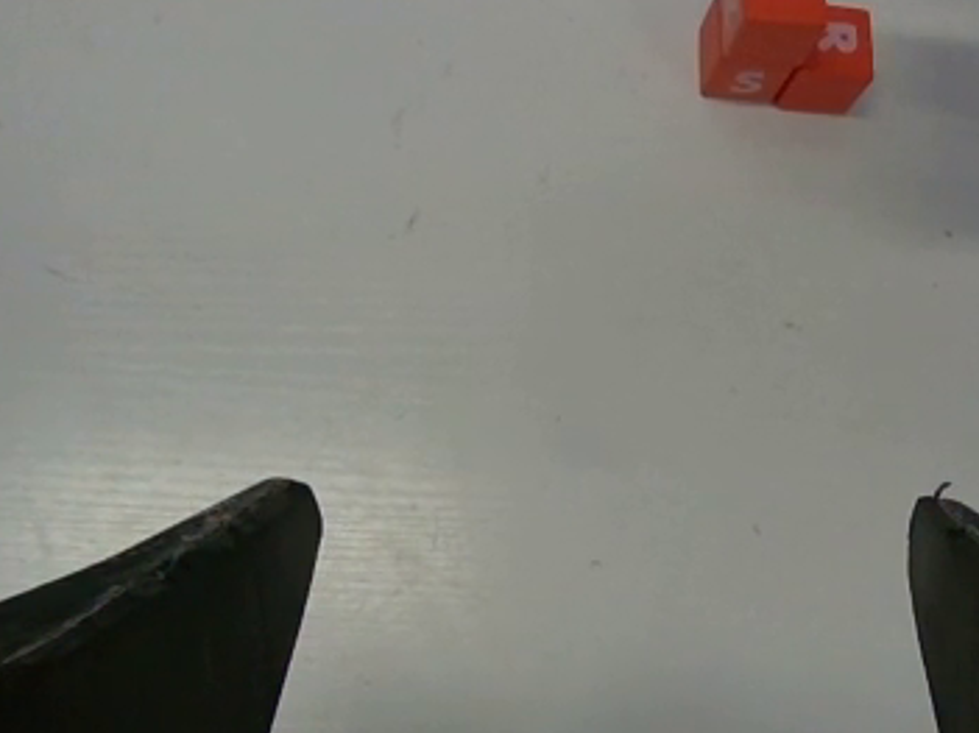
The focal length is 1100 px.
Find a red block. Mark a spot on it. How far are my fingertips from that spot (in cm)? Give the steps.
Where the fingertips would meet: at (605, 515), depth ≈ 14.9 cm
Red block: at (838, 73), depth ≈ 40.0 cm
Forward = object depth - fingertip depth = 40.0 - 14.9 = 25.1 cm
Right of the fingertips ≈ 7.5 cm
Down from the fingertips ≈ -13.3 cm
Distance = sqrt(forward^2 + right^2 + down^2) = sqrt(25.1^2 + 7.5^2 + (-13.3)^2) = 29.4 cm
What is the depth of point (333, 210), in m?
0.381
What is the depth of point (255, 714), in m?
0.130
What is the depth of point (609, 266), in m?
0.397
